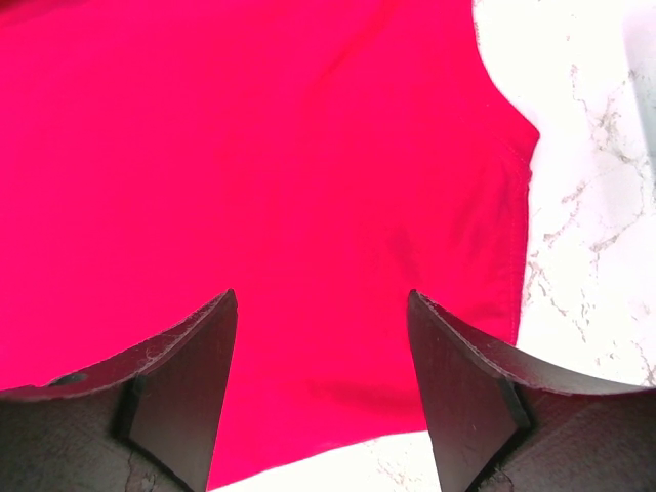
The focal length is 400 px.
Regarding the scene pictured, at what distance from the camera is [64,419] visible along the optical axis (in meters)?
0.052

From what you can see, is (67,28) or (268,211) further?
(67,28)

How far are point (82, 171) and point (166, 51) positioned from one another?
104 millimetres

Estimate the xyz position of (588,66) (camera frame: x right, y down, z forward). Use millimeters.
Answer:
(155, -106, 233)

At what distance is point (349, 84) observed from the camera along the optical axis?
0.254 m

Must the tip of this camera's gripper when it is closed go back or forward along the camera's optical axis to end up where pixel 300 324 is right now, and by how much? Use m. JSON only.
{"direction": "forward", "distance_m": 0.106}

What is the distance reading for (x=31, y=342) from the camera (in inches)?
11.47

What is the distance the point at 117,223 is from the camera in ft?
0.916

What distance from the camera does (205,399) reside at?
111 millimetres

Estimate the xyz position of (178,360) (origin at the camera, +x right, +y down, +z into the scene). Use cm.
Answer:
(-3.4, 2.6, 9.1)

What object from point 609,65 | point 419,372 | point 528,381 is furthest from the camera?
point 609,65

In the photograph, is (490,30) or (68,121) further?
(68,121)

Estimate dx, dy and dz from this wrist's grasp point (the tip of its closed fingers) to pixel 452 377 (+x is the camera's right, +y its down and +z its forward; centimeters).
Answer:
(3.3, 1.1, -5.1)

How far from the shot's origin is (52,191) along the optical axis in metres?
0.289

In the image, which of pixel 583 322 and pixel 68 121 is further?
pixel 68 121

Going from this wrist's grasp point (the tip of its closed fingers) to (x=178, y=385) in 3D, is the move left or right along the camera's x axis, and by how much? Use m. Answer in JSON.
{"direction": "left", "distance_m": 0.032}

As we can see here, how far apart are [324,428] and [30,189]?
272 mm

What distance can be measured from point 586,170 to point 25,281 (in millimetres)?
387

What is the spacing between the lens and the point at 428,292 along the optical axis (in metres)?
0.246

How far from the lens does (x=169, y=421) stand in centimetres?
8.6

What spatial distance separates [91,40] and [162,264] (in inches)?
6.69

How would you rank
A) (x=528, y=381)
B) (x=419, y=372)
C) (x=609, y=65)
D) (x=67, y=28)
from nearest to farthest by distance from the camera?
(x=528, y=381)
(x=419, y=372)
(x=609, y=65)
(x=67, y=28)

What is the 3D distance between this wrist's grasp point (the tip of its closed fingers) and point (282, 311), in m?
0.114

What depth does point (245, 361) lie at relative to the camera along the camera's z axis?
0.858ft

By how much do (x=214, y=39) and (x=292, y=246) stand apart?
0.493 feet

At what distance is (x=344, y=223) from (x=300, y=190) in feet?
0.118

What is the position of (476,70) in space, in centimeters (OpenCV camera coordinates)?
(9.2, -10.8, 24.2)
